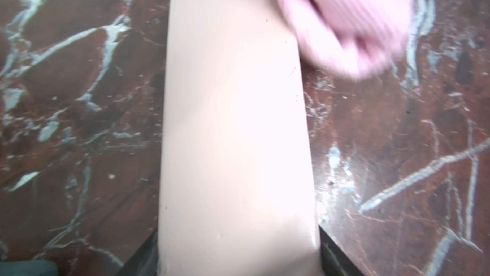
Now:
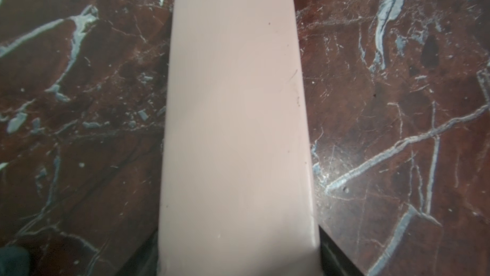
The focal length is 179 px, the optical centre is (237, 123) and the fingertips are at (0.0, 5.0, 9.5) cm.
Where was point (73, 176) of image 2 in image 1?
[103, 188]
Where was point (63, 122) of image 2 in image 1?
[94, 132]
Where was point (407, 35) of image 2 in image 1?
[440, 51]
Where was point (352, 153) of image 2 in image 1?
[386, 172]
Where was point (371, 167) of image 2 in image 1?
[407, 187]
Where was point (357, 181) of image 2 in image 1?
[392, 202]
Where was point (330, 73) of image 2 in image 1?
[361, 88]
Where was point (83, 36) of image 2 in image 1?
[115, 45]
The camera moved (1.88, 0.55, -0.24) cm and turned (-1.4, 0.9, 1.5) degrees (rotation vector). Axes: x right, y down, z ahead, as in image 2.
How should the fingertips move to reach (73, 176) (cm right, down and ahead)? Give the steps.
In image 1: (103, 188)
Lens distortion: small
Without the rotation = (103, 188) rotated by (1.4, -0.9, -1.5) degrees = (101, 187)
Parallax in x = 101 - 73 = 28 px
Pixels from centre = 101 - 237 = -136 px
Depth = (focal length × move right - pixels from centre × move ahead) / parallax = (179 × 1.88 - (-136) × (-0.24)) / 28 = (336.52 - 32.64) / 28 = 303.88 / 28 = 10.9 cm
Right of the camera ≈ -10.1 cm
Down from the camera ≈ 3.0 cm
From the fingertips = (right, down, depth) - fingertips = (-10.1, 3.0, 10.9) - (0.0, 5.0, 9.5) = (-10.1, -2.0, 1.4) cm
Would closing now pinch that exact spot? no
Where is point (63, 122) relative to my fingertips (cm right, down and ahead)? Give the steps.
In image 1: (94, 132)
Lens distortion: small
Without the rotation = (94, 132) rotated by (1.4, -0.9, -1.5) degrees = (90, 132)
Parallax in x = 90 - 63 = 27 px
Pixels from centre = 90 - 237 = -147 px
Depth = (focal length × move right - pixels from centre × move ahead) / parallax = (179 × 1.88 - (-147) × (-0.24)) / 27 = (336.52 - 35.28) / 27 = 301.24 / 27 = 11.2 cm
Right of the camera = (x - centre x) × depth / focal length = (63 - 237) × 11.2 / 179 = -10.9 cm
Down from the camera = (y - centre y) × depth / focal length = (122 - 123) × 11.2 / 179 = -0.1 cm
From the fingertips = (right, down, depth) - fingertips = (-10.9, -0.1, 11.2) - (0.0, 5.0, 9.5) = (-10.9, -5.1, 1.7) cm
Would closing now pinch that exact spot? no
